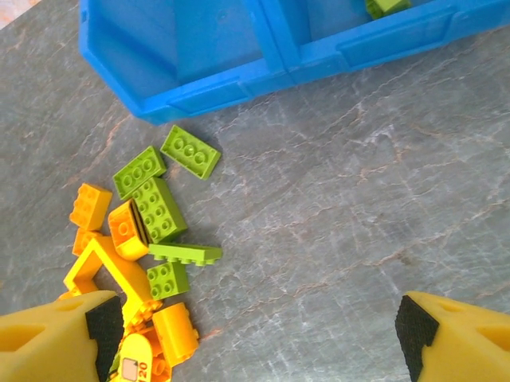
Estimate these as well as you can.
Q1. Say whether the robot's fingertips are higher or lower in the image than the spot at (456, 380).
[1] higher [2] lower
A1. [1]

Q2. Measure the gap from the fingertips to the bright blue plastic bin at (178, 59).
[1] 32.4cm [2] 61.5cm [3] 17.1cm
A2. [1]

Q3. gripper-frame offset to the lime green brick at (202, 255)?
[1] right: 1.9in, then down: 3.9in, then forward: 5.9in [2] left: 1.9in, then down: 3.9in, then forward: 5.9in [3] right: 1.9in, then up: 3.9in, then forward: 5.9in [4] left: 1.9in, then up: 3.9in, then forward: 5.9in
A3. [2]

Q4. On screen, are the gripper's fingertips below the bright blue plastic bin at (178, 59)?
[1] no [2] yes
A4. [2]

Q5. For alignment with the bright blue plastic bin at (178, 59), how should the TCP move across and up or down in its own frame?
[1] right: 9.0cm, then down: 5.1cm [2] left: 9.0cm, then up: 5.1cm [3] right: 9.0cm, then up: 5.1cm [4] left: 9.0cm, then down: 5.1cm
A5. [2]

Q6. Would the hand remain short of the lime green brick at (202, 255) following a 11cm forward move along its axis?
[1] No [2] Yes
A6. [2]

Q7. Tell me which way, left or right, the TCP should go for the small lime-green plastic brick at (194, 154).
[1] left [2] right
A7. [1]

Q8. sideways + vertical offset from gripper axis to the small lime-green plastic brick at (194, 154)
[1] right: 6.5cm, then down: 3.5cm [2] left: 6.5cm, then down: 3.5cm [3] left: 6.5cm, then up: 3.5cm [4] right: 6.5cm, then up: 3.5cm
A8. [2]

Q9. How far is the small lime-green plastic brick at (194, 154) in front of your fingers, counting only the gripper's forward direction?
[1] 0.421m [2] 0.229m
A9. [2]

